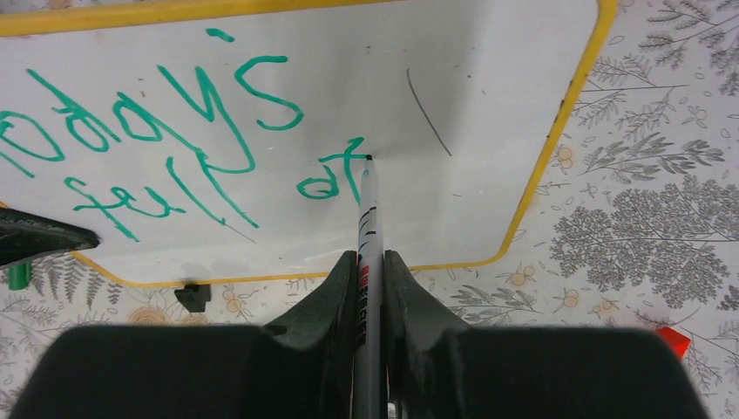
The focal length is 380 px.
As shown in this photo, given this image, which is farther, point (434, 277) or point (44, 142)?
point (434, 277)

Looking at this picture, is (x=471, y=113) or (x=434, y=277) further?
(x=434, y=277)

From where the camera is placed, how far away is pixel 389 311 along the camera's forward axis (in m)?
0.102

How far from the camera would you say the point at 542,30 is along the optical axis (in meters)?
0.133

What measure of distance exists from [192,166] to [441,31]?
13.2 centimetres

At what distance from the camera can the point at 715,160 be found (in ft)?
0.958

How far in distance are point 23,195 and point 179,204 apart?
0.259ft

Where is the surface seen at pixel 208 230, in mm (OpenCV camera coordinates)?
(-103, 11, 235)

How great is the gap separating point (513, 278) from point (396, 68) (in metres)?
0.226

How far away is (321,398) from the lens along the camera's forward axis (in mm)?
56

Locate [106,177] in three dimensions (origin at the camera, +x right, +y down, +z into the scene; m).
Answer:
(-0.135, -0.018, 0.189)

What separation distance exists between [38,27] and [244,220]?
126 millimetres

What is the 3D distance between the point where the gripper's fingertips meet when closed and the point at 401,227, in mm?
95

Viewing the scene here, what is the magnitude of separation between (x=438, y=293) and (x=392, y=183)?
145 millimetres

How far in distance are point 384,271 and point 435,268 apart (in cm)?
18.4

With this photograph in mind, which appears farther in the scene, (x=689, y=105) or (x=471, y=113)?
(x=689, y=105)

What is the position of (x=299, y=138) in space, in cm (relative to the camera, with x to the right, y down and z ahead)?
(-3.4, -3.4, 17.2)

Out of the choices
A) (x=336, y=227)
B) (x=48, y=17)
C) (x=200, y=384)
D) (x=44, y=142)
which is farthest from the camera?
(x=336, y=227)

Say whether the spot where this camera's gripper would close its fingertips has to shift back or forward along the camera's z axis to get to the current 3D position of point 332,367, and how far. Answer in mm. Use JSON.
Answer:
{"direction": "back", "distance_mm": 86}

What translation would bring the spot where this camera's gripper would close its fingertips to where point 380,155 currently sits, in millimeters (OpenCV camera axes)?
(4, -47, 35)

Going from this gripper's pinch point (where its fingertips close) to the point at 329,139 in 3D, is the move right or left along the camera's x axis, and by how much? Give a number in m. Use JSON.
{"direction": "left", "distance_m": 0.019}

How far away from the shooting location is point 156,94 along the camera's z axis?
14.9cm

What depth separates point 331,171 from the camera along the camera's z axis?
193 mm

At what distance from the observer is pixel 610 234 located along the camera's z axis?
11.89 inches

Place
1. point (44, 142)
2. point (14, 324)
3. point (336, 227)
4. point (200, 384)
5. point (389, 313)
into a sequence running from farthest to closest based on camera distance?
1. point (14, 324)
2. point (336, 227)
3. point (44, 142)
4. point (389, 313)
5. point (200, 384)

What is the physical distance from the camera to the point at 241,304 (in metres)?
0.322

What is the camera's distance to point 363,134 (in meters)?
0.172
